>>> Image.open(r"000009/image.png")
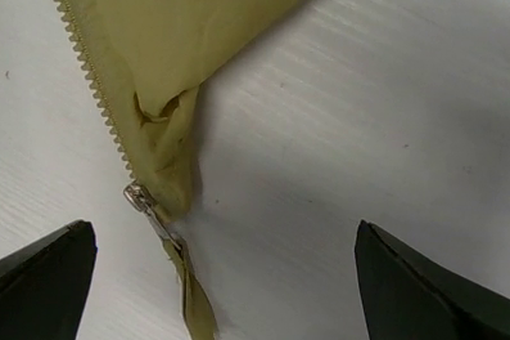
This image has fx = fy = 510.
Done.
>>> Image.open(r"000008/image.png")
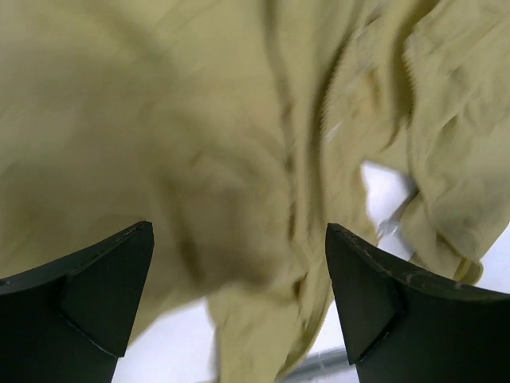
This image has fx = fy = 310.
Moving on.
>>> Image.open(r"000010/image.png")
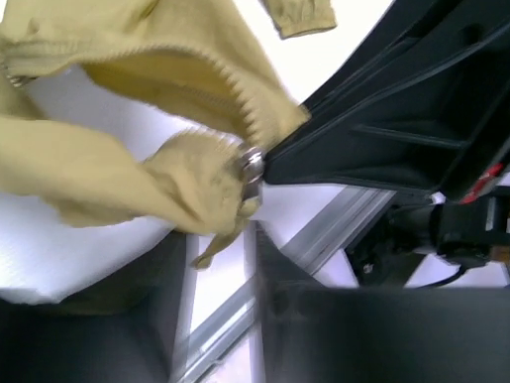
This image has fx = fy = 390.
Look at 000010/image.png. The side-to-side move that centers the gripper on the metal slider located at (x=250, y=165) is 11 mm right.
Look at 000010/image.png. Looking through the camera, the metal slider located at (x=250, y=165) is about 142 mm away.
